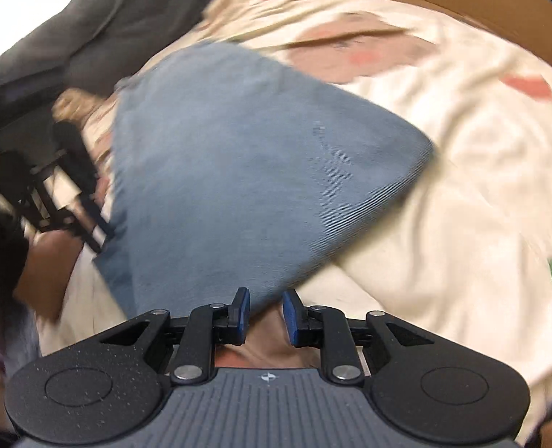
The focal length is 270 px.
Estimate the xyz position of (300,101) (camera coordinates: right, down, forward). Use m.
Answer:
(0.025, -0.124, 0.254)

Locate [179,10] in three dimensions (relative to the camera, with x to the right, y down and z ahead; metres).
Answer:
(-0.270, -0.608, 0.550)

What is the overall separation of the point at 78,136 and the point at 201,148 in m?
0.146

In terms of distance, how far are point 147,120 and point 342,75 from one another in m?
0.272

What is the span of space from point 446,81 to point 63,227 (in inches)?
16.59

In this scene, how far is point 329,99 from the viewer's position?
0.781 feet

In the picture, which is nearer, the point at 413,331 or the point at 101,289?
the point at 413,331

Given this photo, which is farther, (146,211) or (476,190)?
(146,211)

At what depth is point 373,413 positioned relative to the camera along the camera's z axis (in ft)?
0.136

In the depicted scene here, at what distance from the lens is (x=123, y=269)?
0.765ft

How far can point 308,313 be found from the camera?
0.098m

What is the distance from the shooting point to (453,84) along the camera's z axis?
214mm

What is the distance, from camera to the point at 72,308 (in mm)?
263

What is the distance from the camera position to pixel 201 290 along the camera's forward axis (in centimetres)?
19.3

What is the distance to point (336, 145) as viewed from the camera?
213 mm

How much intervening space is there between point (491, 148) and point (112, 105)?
0.796 meters

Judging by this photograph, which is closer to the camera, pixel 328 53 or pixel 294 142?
pixel 294 142
